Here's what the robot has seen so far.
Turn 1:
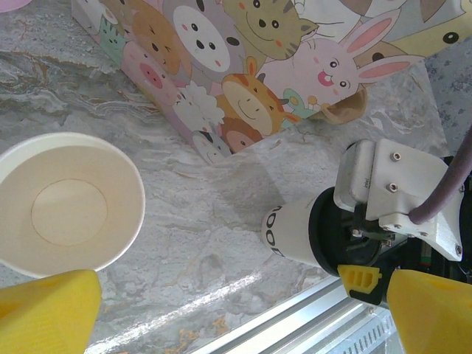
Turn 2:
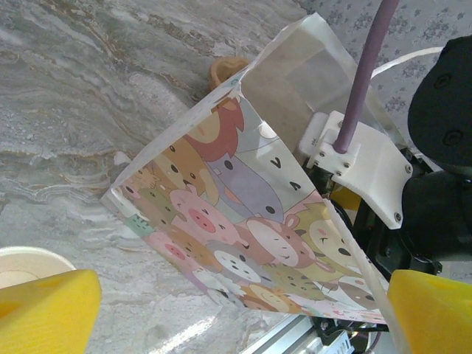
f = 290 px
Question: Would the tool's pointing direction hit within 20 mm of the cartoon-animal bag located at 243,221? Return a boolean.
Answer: false

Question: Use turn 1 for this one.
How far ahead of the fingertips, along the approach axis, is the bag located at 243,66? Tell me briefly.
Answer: Looks like 139 mm.

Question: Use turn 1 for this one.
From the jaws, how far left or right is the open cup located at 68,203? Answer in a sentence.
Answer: It comes to 158 mm to the left.

